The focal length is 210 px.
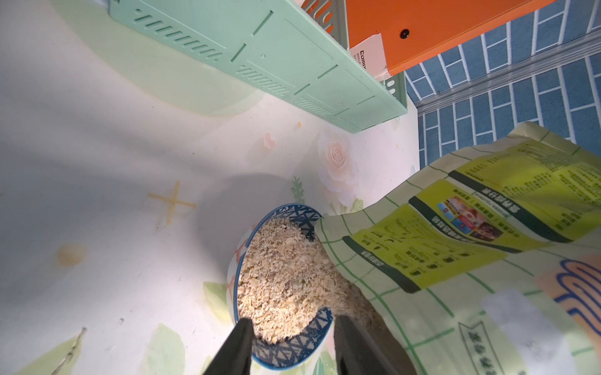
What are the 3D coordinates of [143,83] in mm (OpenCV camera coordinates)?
(-110, -80, 154)

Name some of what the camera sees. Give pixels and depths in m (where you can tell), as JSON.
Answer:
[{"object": "pouch", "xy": [455, 243]}, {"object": "bowl", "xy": [285, 355], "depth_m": 0.167}]

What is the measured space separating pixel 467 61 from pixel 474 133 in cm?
18.0

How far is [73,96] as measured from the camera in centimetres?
12.8

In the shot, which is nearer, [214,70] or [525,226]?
[525,226]

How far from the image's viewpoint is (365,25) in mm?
233

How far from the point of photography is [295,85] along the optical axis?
0.226 meters

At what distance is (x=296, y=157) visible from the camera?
261 mm

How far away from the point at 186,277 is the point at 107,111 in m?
0.121

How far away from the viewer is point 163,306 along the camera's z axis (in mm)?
152

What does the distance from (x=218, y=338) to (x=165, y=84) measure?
19.8cm

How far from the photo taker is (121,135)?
0.143 metres

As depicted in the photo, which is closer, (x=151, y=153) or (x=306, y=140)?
(x=151, y=153)

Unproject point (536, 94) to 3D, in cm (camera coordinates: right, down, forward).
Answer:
(59.6, -24.5, 51.8)

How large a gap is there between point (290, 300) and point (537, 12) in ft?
2.311

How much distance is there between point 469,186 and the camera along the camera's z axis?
153mm

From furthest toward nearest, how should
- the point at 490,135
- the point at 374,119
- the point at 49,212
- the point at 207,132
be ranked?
the point at 490,135, the point at 374,119, the point at 207,132, the point at 49,212

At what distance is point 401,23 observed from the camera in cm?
21.4
